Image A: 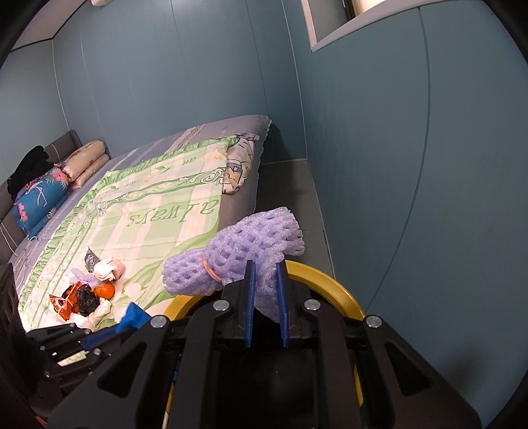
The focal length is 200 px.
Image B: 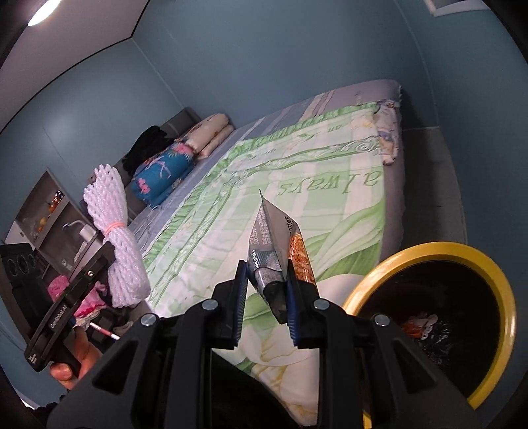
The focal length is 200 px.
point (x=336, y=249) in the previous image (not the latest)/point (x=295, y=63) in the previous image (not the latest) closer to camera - point (x=336, y=249) in the previous image (not the latest)
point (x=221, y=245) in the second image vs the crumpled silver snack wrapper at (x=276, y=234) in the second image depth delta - 54.6 centimetres
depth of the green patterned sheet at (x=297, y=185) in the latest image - 64.6 centimetres
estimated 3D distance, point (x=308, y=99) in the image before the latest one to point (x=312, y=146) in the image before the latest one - 30.8 centimetres
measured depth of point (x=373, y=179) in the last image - 47.5 centimetres
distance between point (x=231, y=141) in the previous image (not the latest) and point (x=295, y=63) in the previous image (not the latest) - 94.1 centimetres
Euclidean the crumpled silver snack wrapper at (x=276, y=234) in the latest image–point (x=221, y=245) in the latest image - 57.4 centimetres
